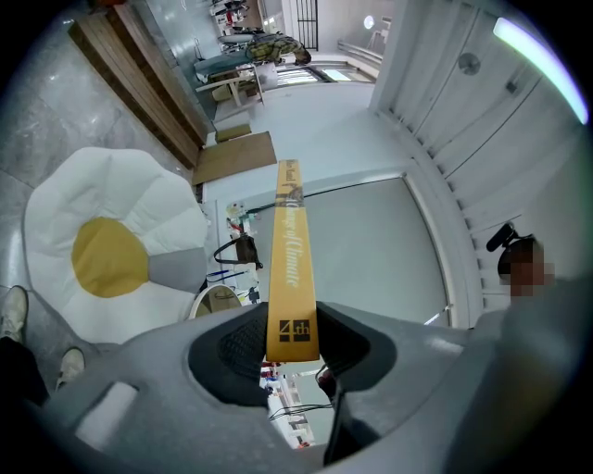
What distance is the yellow book at (288, 244) from the camera at, in mm? Roughly is fine. Digits only.
Answer: 122
If you measured from the camera, would pixel (270, 309) or pixel (173, 262) be closer?
Answer: pixel (270, 309)
Which one is closer to the lens, pixel (294, 162) or pixel (297, 137), in this image?
Answer: pixel (294, 162)
What distance separates pixel (283, 147) from the camera, in mm? Roughly is fine. Digits only.
Answer: 1570
Give the depth of pixel (364, 197) relative to the camera. [mm] Roughly is fine. Digits only.
Answer: 1499
How far is pixel (227, 118) from where the picture was taken, in mm? Roughly is fine. Digits only.
Answer: 1130
